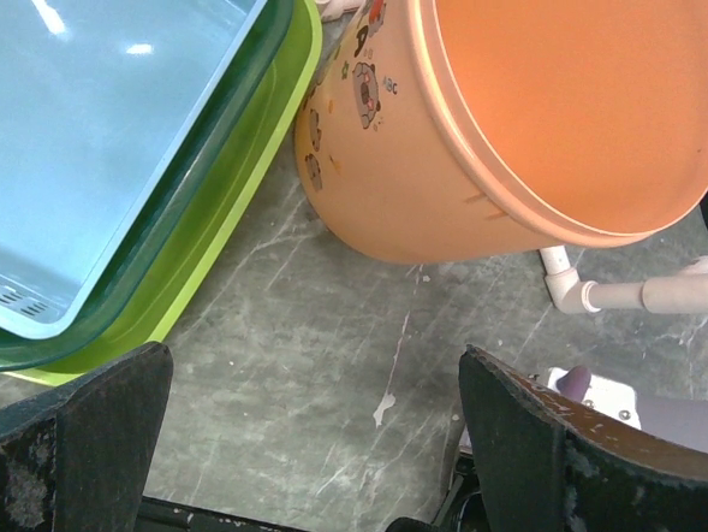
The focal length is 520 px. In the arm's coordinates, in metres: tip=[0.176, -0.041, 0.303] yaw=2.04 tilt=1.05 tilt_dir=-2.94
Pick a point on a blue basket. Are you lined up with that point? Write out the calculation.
Blue basket: pixel (15, 107)
Spot straight below the gripper: (170, 346)
Gap right in the image ≈ -0.116 m
Gap up in the image ≈ 0.162 m
Image right, in the arm's axes = (cos(yaw), sin(yaw)) = (cos(2.04), sin(2.04)) = (-0.452, 0.892)
Image up, in the arm's axes = (-sin(yaw), cos(yaw)) = (-0.892, -0.452)
Move = gap right · image right + gap up · image up = -0.116 · (-0.452, 0.892) + 0.162 · (-0.892, -0.452) = (-0.092, -0.177) m
Goal = tip + move = (0.176, -0.041) + (-0.092, -0.177) = (0.084, -0.218) m
Distance to move = √((-0.092)² + (-0.177)²) = 0.199 m
Lined up (within 0.02 m)? 0.199 ≥ 0.02, so no
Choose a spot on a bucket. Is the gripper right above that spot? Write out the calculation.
Bucket: pixel (513, 123)
Spot straight below the gripper: (170, 346)
Gap right in the image ≈ 0.285 m
Gap up in the image ≈ 0.211 m
Image right, in the arm's axes = (cos(yaw), sin(yaw)) = (cos(2.04), sin(2.04)) = (-0.452, 0.892)
Image up, in the arm's axes = (-sin(yaw), cos(yaw)) = (-0.892, -0.452)
Move = gap right · image right + gap up · image up = 0.285 · (-0.452, 0.892) + 0.211 · (-0.892, -0.452) = (-0.317, 0.159) m
Goal = tip + move = (0.176, -0.041) + (-0.317, 0.159) = (-0.141, 0.118) m
Distance to move = √((-0.317)² + 0.159²) = 0.355 m
Lined up (within 0.02 m)? 0.355 ≥ 0.02, so no
